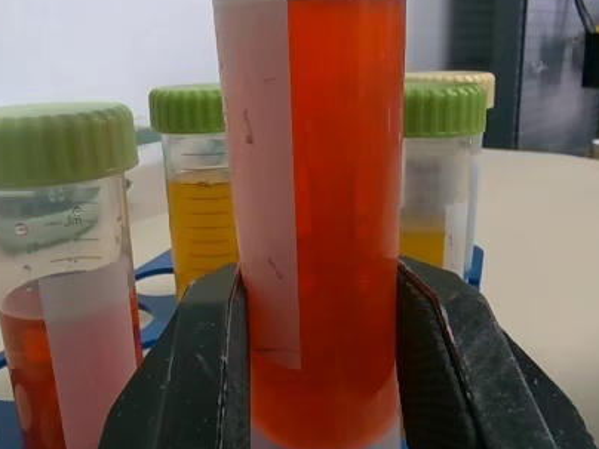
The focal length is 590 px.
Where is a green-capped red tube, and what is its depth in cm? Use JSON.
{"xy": [316, 199], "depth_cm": 8.0}
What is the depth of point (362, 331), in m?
0.088
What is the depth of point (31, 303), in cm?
11.2
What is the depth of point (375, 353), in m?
0.091
